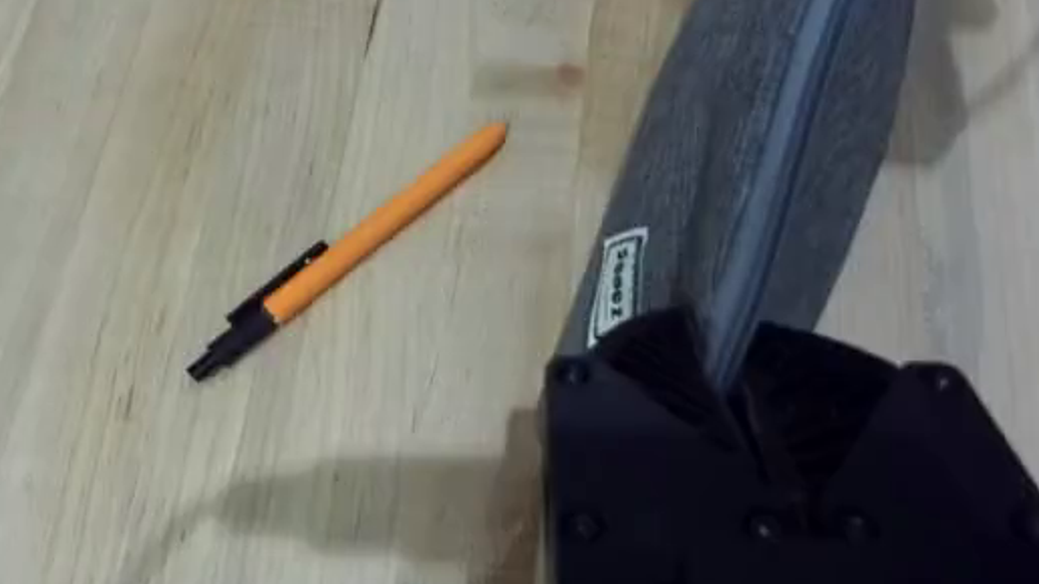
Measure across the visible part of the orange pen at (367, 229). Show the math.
Real size ≈ 14.5 cm
Opposite edges: (189, 373), (500, 123)
Size in the image = √((500 − 189)² + (373 − 123)²) = 399 px
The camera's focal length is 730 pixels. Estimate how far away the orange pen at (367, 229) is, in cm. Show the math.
Depth = focal length × real size / size in the image = 730 × 14.5 / 399 = 26.5 cm
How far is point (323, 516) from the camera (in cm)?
24.5
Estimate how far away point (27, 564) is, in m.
0.237
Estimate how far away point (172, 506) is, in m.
0.244
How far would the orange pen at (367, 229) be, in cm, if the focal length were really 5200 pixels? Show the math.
Depth = focal length × real size / size in the image = 5200 × 14.5 / 399 = 189.0 cm
